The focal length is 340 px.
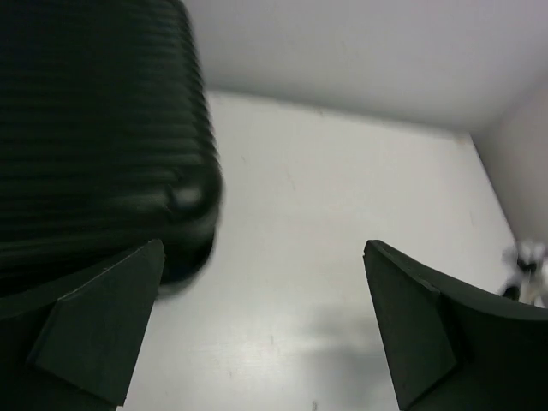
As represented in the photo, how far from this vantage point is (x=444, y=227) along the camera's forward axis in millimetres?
696

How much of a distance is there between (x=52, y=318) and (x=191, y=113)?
1.090 feet

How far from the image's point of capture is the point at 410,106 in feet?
2.632

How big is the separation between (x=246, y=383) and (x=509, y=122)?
837 mm

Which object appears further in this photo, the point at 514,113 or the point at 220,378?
the point at 514,113

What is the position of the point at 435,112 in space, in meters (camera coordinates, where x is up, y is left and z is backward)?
(0.232, -0.409, -0.824)

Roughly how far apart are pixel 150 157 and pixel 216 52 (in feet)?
1.318

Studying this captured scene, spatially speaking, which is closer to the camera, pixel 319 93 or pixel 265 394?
pixel 265 394

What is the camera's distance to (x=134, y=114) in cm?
35.8

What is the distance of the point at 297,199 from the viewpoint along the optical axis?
62.6cm

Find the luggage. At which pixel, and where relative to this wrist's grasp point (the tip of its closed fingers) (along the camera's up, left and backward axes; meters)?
(95, 145), offset (0.076, 0.168, -0.181)

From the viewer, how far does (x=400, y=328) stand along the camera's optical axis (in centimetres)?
10.7

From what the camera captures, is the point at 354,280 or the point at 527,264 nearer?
the point at 527,264

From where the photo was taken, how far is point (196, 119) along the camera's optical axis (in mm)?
378

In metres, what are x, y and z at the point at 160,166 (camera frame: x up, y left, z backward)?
(0.039, 0.110, -0.332)

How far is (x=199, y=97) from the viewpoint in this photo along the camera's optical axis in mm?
410

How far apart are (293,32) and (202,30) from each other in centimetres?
16.8

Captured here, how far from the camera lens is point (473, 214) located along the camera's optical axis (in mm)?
740
